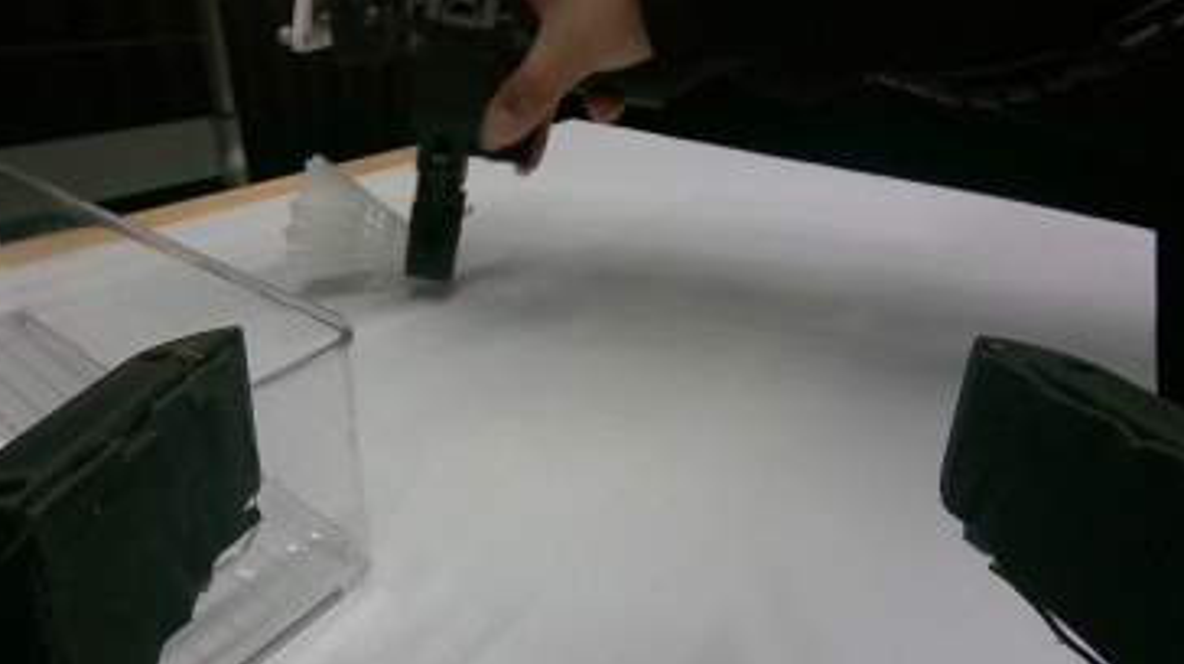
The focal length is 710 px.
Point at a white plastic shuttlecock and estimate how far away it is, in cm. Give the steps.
Pixel: (343, 229)
Edge pixels: (295, 215), (405, 229)
Apparent size = √((405 - 295)² + (229 - 215)²) = 111 px
Real size ≈ 5.2 cm
Depth = focal length · real size / apparent size = 710 · 5.2 / 111 = 33.3 cm
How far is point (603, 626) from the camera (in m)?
0.186
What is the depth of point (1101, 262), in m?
0.439
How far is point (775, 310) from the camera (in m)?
0.363
